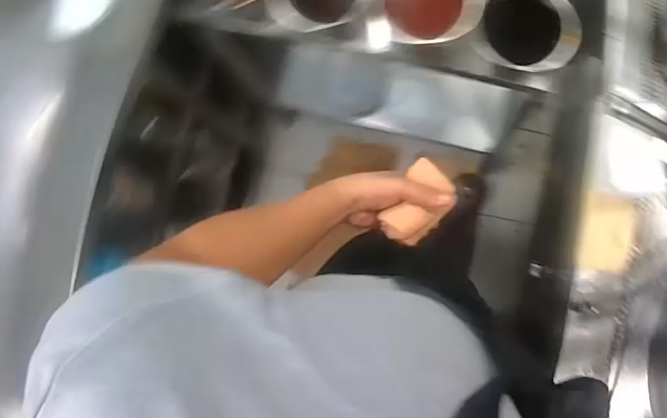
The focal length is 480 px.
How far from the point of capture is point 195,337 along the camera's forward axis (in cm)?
18.3

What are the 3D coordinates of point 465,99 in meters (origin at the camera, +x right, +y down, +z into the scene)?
(0.348, -0.288, 1.218)

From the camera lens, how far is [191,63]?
1028mm

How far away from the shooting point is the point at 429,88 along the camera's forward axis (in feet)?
3.74

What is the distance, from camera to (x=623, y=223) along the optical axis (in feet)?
2.12

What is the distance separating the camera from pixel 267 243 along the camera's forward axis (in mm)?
491

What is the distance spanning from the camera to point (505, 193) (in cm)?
146.5

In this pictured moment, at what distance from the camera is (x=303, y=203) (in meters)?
0.53

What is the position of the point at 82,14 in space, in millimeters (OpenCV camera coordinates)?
(-506, -347, 790)

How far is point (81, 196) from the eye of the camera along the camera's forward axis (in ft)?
2.56

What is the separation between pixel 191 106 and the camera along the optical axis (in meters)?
1.14

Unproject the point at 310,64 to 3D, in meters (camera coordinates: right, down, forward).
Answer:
(-0.059, -0.328, 1.071)
